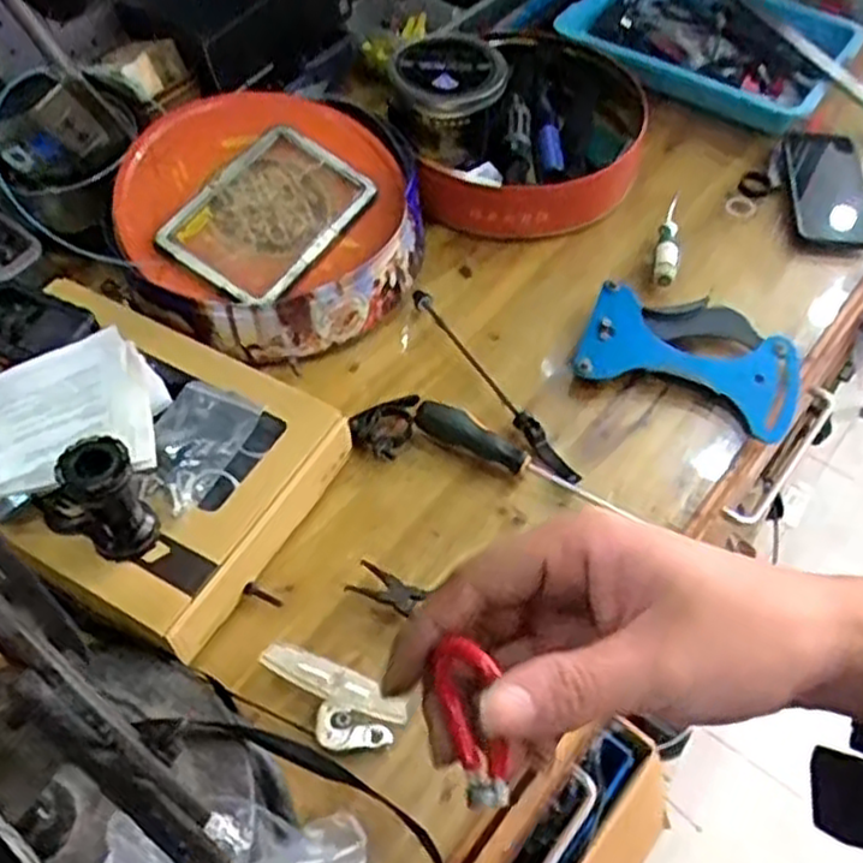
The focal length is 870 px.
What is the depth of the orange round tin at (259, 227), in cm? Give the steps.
Edges: (112, 223), (422, 223)
True size ≈ 28.9 cm
Apparent size = 422 - 112 = 310 px
Distance = focal length × true size / apparent size = 870 × 28.9 / 310 = 81.1 cm
